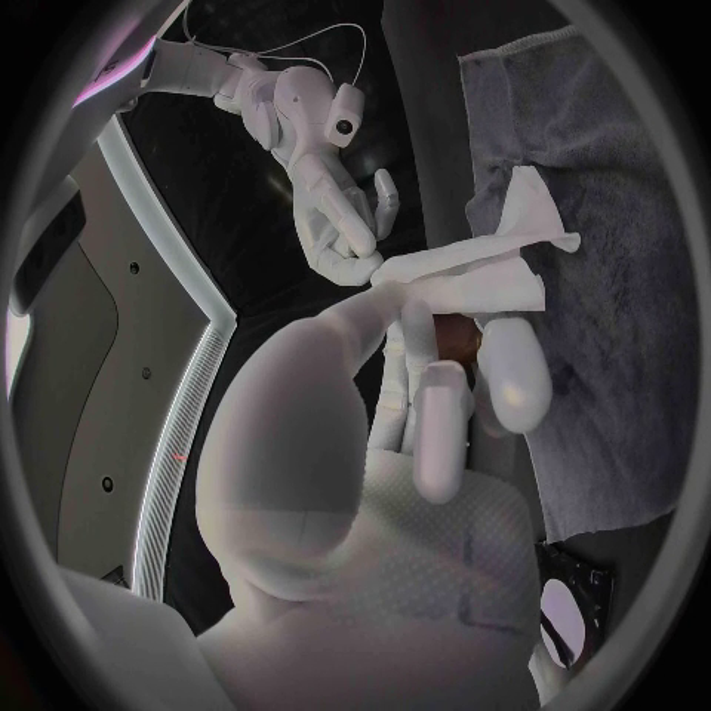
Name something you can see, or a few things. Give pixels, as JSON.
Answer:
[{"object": "mat", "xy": [622, 298]}, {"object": "mask", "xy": [482, 274]}]

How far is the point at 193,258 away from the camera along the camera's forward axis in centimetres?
119.4

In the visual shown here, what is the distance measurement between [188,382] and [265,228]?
1.000 m

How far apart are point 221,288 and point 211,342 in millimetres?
396

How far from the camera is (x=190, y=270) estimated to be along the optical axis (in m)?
1.175

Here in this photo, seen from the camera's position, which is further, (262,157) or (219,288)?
(219,288)

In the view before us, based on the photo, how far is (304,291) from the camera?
127.8cm

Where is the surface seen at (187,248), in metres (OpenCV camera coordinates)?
(-1.329, -0.676, 1.144)

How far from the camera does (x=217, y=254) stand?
1.203 m

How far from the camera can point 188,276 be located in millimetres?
1164

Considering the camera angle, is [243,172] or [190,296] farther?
[190,296]

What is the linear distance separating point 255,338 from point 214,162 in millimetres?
953

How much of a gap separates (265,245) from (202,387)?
93.7 centimetres

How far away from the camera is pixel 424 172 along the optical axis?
416 mm

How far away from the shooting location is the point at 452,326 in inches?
13.08

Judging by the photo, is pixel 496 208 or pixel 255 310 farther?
pixel 255 310

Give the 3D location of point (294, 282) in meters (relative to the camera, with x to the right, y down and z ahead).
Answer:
(-0.436, -0.403, 1.288)

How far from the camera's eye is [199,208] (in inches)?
37.62
